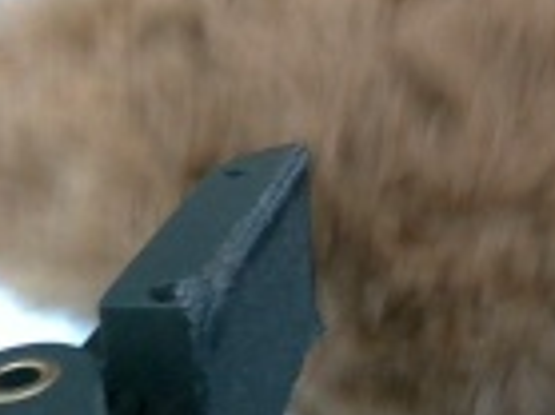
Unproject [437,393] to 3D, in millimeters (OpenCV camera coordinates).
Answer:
(22, 26, 120)

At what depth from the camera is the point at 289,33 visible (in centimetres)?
10.2

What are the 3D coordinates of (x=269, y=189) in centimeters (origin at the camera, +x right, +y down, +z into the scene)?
(0.0, -0.2, 8.8)

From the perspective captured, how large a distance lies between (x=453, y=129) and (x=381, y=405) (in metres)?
0.040

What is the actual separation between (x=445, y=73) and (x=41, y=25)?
0.053 metres

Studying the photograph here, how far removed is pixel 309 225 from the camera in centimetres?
9.7

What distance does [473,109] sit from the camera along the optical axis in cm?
10.8

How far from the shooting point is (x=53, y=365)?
7.3 cm

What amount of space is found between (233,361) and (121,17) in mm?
54

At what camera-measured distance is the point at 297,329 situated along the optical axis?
94 millimetres

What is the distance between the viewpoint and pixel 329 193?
10.0 cm

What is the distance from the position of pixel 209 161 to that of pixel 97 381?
0.040 metres

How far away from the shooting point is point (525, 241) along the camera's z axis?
0.107 metres

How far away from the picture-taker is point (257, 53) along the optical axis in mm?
102

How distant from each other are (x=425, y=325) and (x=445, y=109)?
0.095 ft

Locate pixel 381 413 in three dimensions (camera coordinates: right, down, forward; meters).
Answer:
(0.015, 0.029, 0.123)

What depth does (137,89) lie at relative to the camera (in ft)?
0.365
